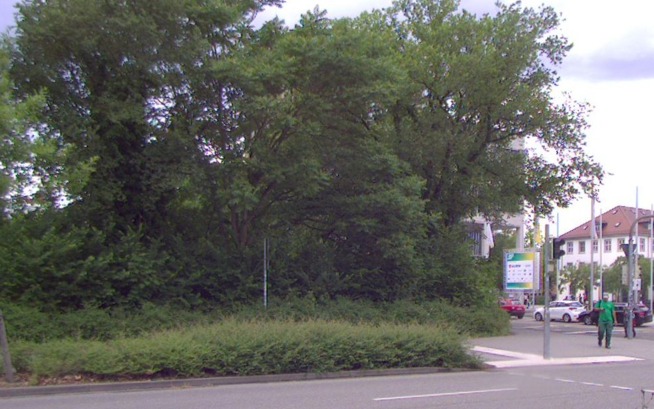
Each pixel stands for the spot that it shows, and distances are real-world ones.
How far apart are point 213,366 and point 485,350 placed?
8099 millimetres

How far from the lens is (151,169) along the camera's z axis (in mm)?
19061

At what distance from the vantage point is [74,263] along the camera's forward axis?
18464 mm

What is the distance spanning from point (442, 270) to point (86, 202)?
43.0ft

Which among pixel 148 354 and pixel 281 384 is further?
pixel 148 354

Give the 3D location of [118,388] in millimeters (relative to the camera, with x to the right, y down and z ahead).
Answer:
(-3429, 2909, 10728)

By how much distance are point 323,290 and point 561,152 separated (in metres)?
14.6

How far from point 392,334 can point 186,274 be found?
8000 mm

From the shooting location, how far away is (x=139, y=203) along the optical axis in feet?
69.1

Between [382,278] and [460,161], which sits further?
[460,161]

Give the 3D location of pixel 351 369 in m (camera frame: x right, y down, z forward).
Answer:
(0.50, 3.26, 13.23)

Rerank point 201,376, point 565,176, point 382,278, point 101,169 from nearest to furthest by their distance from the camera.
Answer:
point 201,376 → point 101,169 → point 382,278 → point 565,176

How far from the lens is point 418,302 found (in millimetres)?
22516

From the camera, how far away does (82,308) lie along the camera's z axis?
57.5ft

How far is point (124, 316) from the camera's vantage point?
17.7 m

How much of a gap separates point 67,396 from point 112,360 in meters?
1.73

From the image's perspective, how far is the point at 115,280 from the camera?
746 inches

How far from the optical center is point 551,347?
1858 centimetres

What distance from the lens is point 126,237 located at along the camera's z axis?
1942 centimetres

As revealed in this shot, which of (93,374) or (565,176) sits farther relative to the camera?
(565,176)

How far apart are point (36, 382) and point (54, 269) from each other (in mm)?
7161

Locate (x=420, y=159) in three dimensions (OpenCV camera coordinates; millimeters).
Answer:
(4711, -2157, 33273)

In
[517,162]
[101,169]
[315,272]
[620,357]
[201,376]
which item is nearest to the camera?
[201,376]
